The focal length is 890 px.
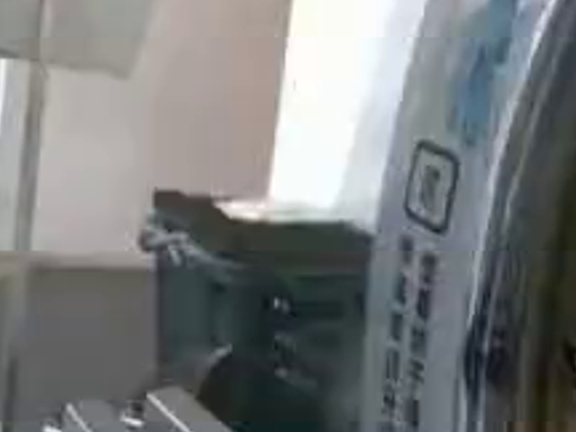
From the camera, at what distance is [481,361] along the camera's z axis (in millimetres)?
232

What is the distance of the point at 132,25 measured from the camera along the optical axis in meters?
1.502

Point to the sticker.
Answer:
[414, 292]

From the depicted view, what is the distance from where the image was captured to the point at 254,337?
157.4 cm

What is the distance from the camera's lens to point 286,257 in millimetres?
1583
